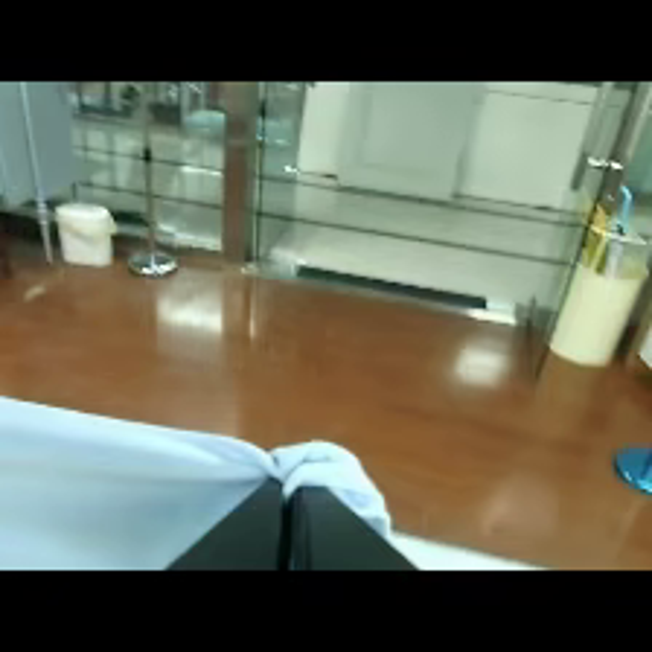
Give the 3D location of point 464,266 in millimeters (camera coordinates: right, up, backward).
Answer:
(652, 346, -2401)

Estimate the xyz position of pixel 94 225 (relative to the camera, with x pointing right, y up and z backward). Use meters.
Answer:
(-0.678, 0.492, -2.402)

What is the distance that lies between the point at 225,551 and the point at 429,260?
7.856 ft

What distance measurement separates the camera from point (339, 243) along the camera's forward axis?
2.51 metres

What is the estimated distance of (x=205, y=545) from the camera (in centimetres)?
14.1

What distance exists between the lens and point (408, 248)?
244.4 centimetres

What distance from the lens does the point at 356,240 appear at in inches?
98.14

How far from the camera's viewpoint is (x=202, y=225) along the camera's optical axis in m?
2.60

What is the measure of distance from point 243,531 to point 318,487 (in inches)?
1.48

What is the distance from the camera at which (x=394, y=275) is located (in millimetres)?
2483

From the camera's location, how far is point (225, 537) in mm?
146

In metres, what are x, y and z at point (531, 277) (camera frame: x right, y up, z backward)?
(0.875, 0.297, -2.354)

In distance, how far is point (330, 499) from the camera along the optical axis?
173 mm

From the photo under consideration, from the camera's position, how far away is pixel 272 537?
0.15 meters
